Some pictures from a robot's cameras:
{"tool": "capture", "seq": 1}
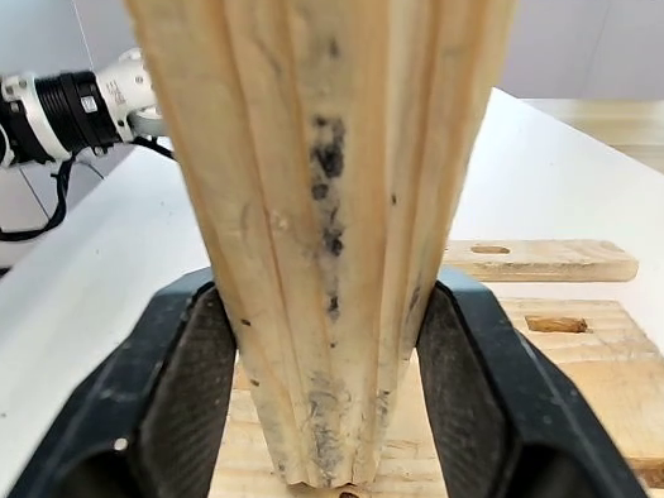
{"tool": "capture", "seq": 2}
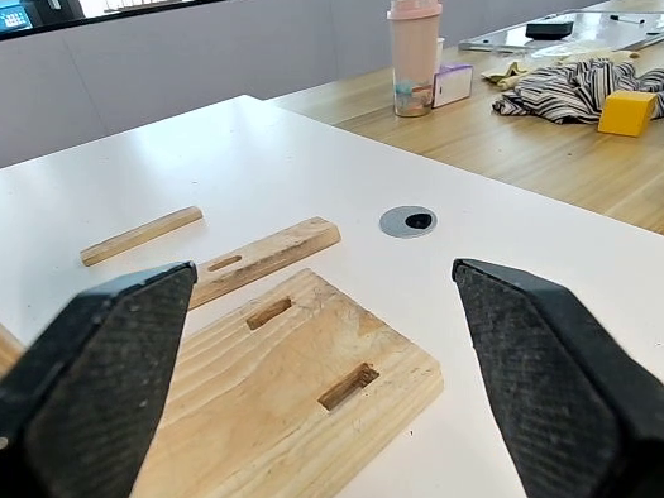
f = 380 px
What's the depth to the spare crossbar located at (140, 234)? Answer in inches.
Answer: 17.1 inches
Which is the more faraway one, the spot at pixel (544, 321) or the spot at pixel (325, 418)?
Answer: the spot at pixel (325, 418)
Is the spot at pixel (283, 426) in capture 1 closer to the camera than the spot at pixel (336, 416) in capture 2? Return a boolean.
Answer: true
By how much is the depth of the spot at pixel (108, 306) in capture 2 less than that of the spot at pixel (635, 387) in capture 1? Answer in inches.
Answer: 4.7 inches
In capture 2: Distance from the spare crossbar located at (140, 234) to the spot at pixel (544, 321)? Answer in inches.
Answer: 17.7 inches
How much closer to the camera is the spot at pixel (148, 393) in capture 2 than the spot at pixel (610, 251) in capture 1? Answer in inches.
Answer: 9.0 inches
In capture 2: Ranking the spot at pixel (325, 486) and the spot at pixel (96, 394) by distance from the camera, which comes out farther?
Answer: the spot at pixel (325, 486)
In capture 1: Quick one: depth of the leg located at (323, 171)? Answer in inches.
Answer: 2.3 inches
